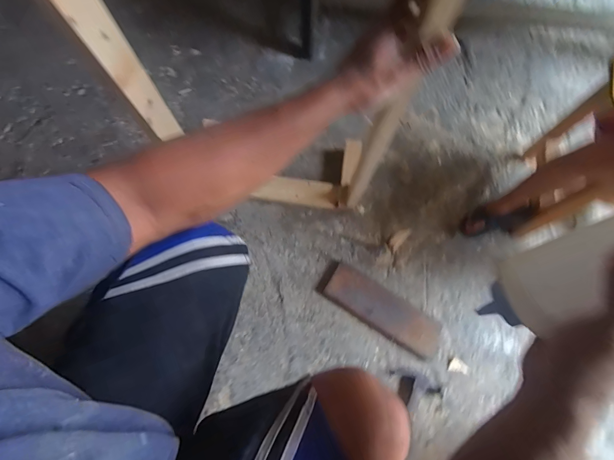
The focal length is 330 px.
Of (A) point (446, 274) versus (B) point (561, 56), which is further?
(B) point (561, 56)

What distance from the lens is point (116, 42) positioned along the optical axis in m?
0.419

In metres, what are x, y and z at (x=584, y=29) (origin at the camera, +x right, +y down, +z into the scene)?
(0.849, -0.614, 1.001)

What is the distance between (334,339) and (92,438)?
0.537 metres

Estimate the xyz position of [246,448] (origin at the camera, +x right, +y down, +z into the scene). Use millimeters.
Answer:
(-61, 220, 329)

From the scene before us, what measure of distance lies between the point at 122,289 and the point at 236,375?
402mm

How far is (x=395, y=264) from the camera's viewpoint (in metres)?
0.777

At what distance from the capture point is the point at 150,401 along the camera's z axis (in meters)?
0.375

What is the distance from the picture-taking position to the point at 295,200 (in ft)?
2.625

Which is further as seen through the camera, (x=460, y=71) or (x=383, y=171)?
(x=460, y=71)

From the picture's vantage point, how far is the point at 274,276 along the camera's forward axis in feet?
2.479

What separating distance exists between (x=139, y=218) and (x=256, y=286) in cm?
45.2

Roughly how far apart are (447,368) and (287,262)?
1.372 ft

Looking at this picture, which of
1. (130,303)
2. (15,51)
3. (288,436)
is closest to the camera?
(288,436)

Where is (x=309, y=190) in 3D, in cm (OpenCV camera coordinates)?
(0.6, -9.8, 80.8)

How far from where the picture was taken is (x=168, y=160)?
12.44 inches

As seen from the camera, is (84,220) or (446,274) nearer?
(84,220)

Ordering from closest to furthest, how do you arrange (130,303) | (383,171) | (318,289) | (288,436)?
(288,436), (130,303), (318,289), (383,171)

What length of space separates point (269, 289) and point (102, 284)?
0.390 metres

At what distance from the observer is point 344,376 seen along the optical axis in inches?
13.98

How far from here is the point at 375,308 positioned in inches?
28.02

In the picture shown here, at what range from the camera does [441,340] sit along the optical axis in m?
0.723

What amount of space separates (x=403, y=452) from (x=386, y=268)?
471 millimetres
